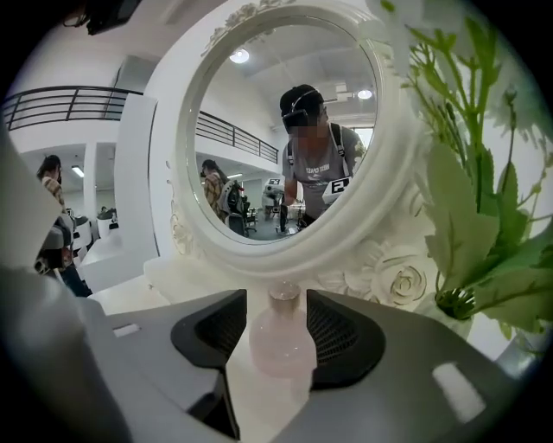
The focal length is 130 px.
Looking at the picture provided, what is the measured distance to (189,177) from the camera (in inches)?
13.46

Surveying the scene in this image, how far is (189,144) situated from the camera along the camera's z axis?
328mm

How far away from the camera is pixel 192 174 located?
0.345 m

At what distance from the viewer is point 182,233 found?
0.390 metres

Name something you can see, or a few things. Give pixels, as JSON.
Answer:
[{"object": "oval mirror", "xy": [285, 139]}, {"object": "small container", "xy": [282, 342]}]

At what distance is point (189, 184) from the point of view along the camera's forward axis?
34.2 centimetres
